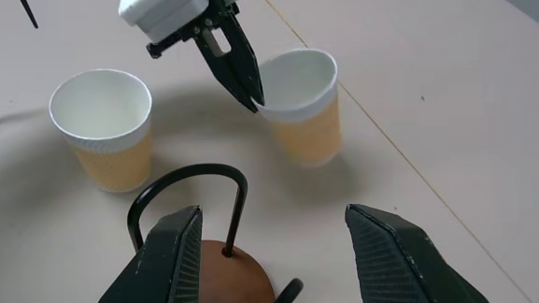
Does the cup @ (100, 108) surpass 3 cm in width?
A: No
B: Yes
B
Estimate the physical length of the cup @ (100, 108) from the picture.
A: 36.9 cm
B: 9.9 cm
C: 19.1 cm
B
